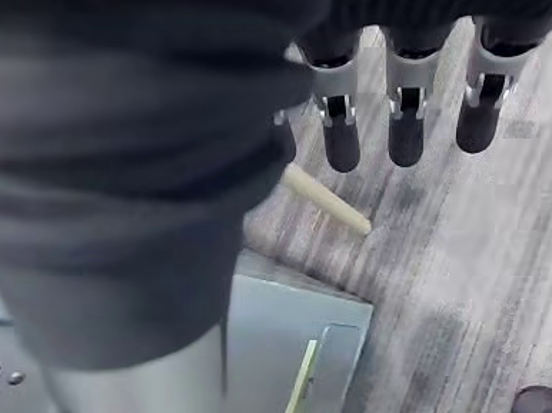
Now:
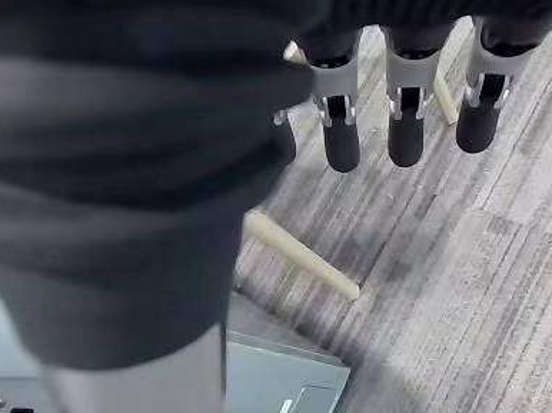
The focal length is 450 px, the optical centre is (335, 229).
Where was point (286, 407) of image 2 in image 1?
[311, 349]
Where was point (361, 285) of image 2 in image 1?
[371, 218]
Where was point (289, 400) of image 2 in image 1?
[313, 341]
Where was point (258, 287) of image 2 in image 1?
[258, 238]
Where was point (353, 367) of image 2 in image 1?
[376, 304]
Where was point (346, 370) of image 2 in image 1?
[369, 307]
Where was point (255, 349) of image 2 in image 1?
[271, 284]
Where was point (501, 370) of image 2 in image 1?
[541, 281]
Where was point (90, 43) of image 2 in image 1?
on the gripper
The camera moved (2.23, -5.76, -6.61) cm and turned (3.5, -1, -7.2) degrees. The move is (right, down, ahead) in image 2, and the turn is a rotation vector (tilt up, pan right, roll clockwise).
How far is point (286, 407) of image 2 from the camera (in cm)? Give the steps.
Same point in image 1: (311, 349)
Lens distortion: small
With the camera's turn undone = (311, 349) rotated by (-3.5, 1, 7.2) degrees = (302, 375)
Parallax in y = 375 - 407 = -32 px
Pixels from centre = 375 - 229 = 146 px
Depth = (focal length × move down - pixels from centre × move ahead) / parallax = (450 × (-5.76) - 146 × (-6.61)) / (-32) = (-2592 - (-965.06)) / (-32) = -1626.94 / (-32) = 50.8 cm
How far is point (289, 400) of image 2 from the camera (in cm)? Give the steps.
Same point in image 1: (313, 341)
Lens distortion: small
With the camera's turn undone = (313, 341) rotated by (-3.5, 1, 7.2) degrees = (305, 367)
Parallax in y = 367 - 400 = -33 px
Pixels from centre = 367 - 229 = 138 px
Depth = (focal length × move down - pixels from centre × move ahead) / parallax = (450 × (-5.76) - 138 × (-6.61)) / (-33) = (-2592 - (-912.18)) / (-33) = -1679.82 / (-33) = 50.9 cm
